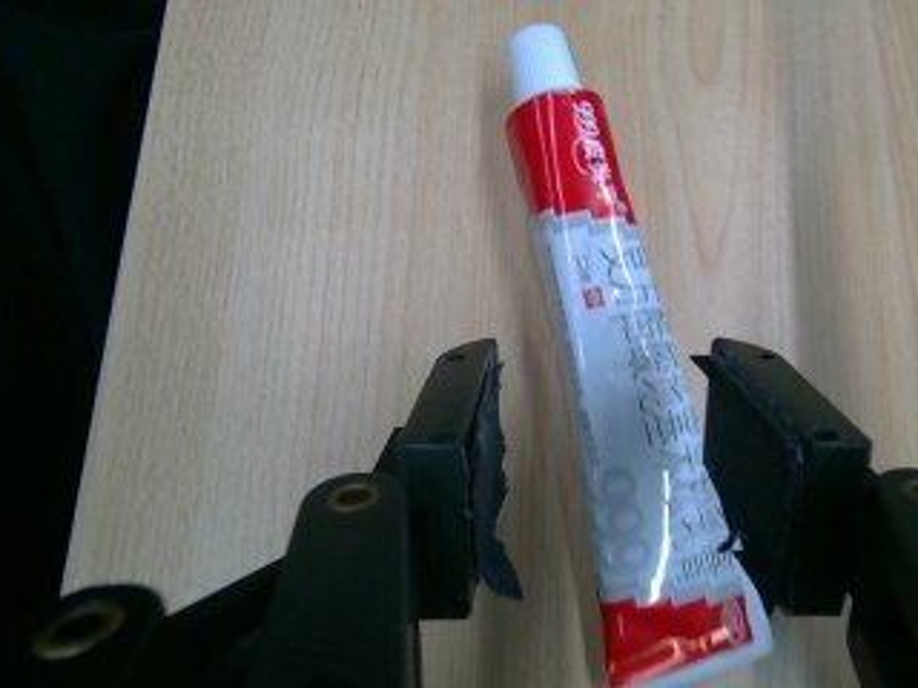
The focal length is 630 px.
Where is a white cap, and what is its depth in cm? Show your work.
Pixel: (543, 70)
Endpoints: (511, 67), (570, 53)
Span in the image = √((570 − 511)² + (67 − 53)²) = 61 px
True span ≈ 1.3 cm
Distance from the camera = focal length × true span / span in the image = 630 × 1.3 / 61 = 13.4 cm
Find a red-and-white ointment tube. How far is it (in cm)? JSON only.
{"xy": [681, 609], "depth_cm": 11.7}
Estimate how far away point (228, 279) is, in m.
0.13
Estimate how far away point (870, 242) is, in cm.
14.9
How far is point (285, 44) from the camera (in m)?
0.14
